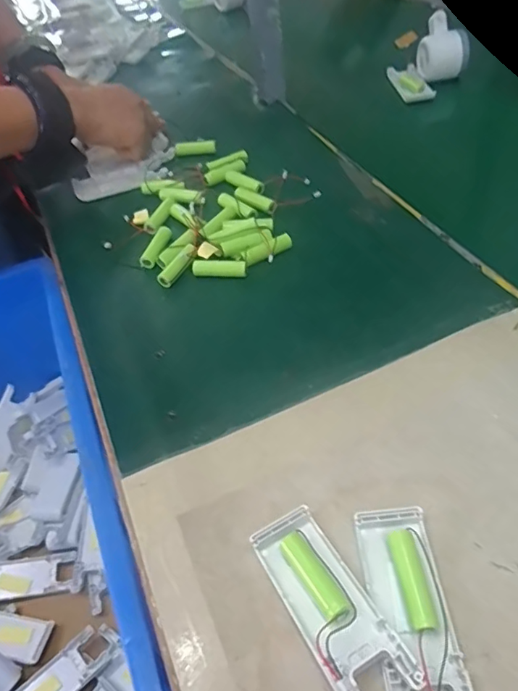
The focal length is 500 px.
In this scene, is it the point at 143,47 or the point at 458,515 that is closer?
the point at 458,515

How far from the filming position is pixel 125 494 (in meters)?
0.323

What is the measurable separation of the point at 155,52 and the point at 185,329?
745mm

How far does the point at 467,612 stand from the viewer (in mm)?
262

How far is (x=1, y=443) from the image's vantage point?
25.30 inches

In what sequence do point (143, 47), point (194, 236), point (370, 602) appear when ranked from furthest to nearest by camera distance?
point (143, 47) → point (194, 236) → point (370, 602)

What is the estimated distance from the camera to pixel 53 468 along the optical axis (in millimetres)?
611

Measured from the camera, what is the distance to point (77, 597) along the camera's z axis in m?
0.535

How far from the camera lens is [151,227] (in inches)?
20.23

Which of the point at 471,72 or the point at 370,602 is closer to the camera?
the point at 370,602

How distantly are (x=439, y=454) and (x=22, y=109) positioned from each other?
46.7 centimetres

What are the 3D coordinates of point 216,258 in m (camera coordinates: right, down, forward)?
(-0.039, -0.079, 0.460)

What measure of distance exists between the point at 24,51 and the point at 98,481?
0.558m

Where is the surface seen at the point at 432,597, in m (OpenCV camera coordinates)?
(0.089, 0.129, 0.257)

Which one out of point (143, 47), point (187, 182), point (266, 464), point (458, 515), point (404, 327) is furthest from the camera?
point (143, 47)

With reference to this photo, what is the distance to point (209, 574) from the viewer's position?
0.928ft

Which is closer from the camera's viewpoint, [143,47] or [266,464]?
[266,464]

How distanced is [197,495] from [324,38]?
2.260 metres

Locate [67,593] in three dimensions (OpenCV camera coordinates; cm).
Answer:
(-20.7, 26.8, 53.9)

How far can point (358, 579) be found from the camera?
274 mm

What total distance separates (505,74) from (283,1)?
141.2 centimetres

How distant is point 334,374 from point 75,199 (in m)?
0.373

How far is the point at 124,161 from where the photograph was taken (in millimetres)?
621
